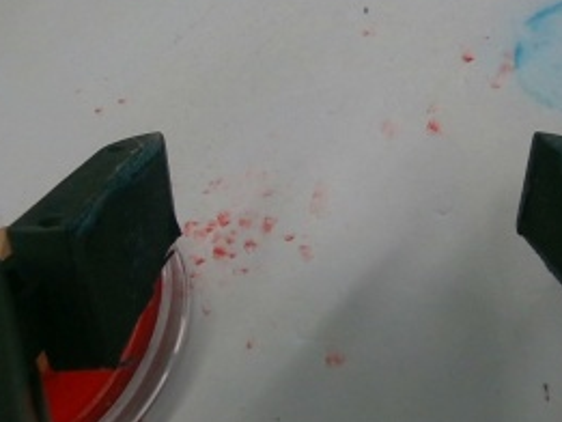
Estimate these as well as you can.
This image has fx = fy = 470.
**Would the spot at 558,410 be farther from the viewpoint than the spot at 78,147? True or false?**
False.

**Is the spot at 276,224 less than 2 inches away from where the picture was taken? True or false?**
False.

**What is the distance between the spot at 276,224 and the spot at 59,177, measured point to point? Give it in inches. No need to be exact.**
4 inches.

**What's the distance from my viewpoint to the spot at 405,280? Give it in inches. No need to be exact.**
5 inches.

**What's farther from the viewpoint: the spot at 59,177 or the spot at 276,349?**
The spot at 59,177.

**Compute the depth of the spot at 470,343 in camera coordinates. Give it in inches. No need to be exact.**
4 inches.

